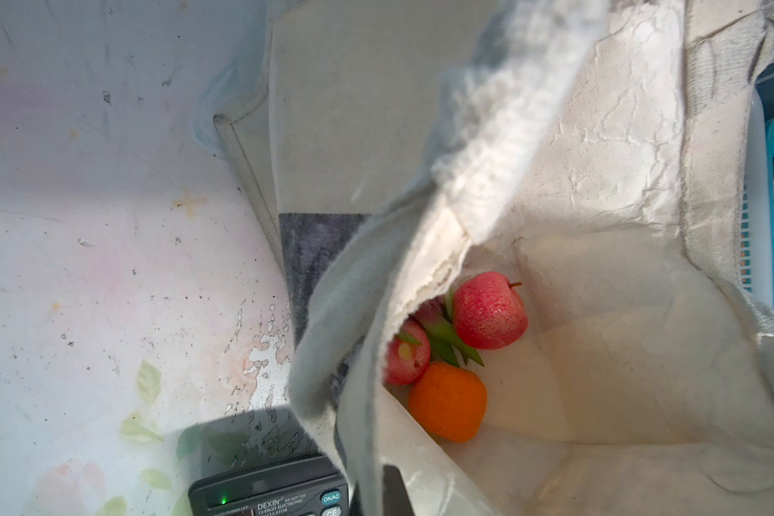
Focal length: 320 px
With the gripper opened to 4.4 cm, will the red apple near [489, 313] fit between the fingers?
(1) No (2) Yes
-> 1
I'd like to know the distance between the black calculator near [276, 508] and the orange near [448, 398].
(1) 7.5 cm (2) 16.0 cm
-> 2
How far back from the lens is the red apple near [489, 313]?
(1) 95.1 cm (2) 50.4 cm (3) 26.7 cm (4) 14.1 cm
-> 3
